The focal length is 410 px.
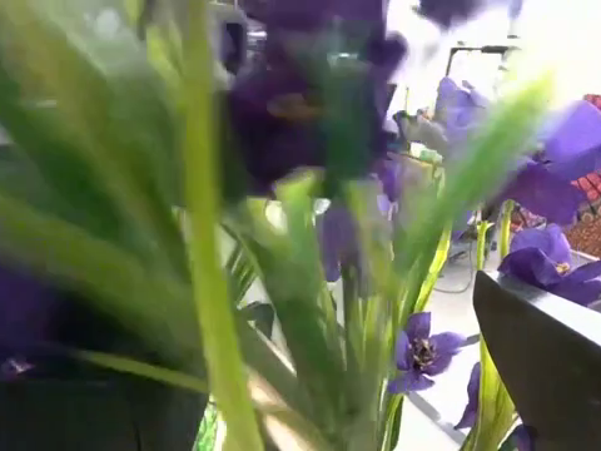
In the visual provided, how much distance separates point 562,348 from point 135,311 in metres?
0.07

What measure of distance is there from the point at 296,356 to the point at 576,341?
0.175ft

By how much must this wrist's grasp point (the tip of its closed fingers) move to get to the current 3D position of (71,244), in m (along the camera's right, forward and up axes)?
(-0.050, -0.047, 0.014)

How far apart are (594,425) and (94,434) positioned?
77 mm

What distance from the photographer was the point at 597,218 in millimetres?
4148

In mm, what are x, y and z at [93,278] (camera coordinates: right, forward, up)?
(-31, 63, -8)

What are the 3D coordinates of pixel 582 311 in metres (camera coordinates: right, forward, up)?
(0.055, 0.076, -0.017)

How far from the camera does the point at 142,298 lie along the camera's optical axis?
0.07 metres

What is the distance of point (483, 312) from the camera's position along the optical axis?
0.10 metres

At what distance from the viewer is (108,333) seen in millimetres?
67

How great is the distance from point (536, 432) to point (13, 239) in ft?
0.33

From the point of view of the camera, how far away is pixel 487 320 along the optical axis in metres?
0.10

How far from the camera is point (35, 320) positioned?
6.3 cm

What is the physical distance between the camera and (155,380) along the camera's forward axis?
0.07 metres

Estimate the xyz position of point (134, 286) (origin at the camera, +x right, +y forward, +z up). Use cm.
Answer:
(-2.6, 6.5, -0.9)

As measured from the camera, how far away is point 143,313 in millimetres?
67

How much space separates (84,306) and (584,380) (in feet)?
0.27

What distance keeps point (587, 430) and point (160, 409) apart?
0.240 ft

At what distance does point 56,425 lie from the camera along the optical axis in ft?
0.16

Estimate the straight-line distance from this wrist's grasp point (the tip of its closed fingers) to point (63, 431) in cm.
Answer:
7.5
